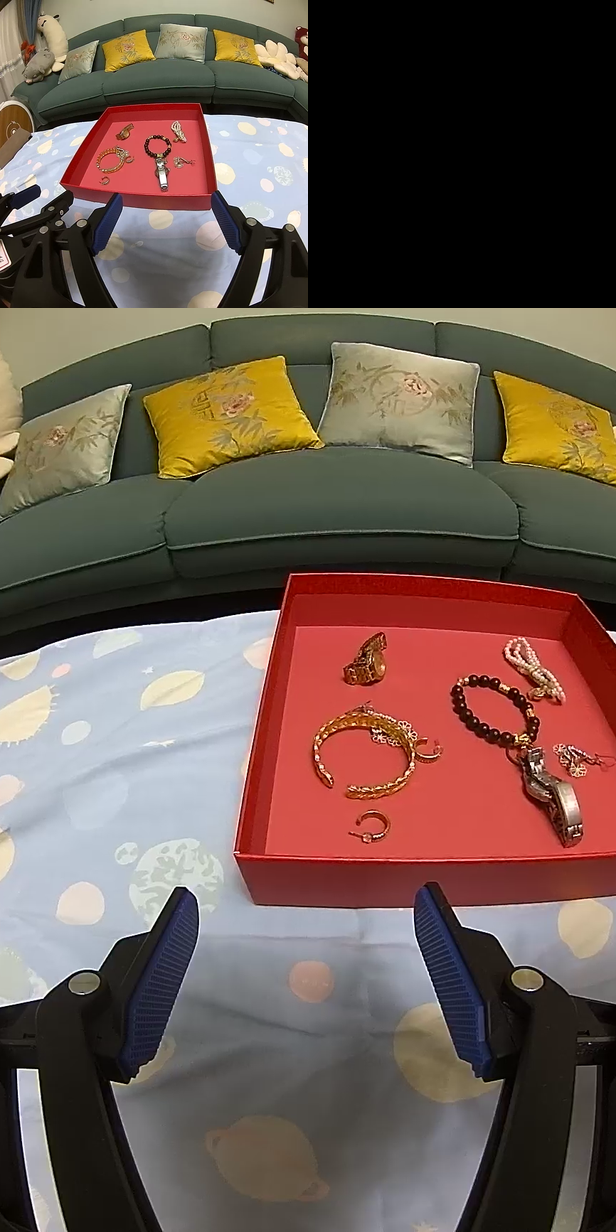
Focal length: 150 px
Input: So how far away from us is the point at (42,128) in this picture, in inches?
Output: The point at (42,128) sits about 45.5in away.
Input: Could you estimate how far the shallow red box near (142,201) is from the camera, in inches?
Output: 7.7in.
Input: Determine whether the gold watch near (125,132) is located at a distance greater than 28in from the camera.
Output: No.
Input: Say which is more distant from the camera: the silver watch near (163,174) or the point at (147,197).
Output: That's the silver watch near (163,174).
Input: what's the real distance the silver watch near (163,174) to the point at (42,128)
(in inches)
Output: Close to 59.6in.
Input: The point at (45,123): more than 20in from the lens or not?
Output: Yes.
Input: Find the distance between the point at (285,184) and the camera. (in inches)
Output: That's 7.3in.
